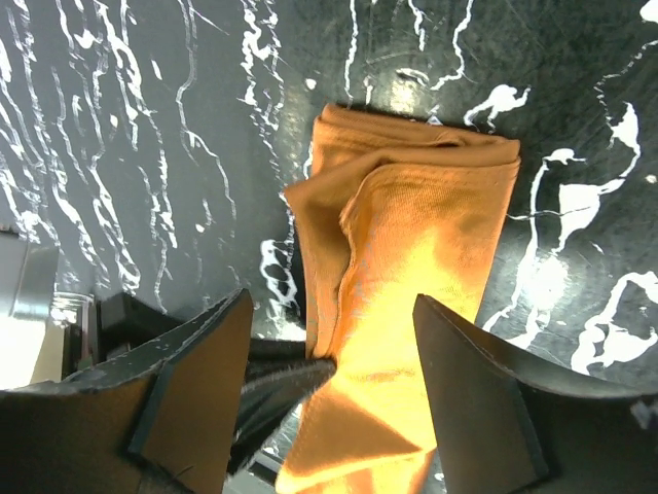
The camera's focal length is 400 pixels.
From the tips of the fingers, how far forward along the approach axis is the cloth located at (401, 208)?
~4.3 centimetres
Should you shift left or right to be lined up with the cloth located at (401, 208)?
right
